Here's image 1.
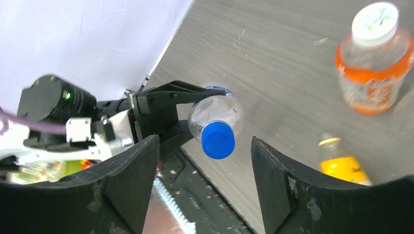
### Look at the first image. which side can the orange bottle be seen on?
right

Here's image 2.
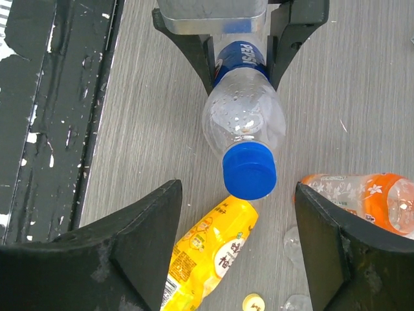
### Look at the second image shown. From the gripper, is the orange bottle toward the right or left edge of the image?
right

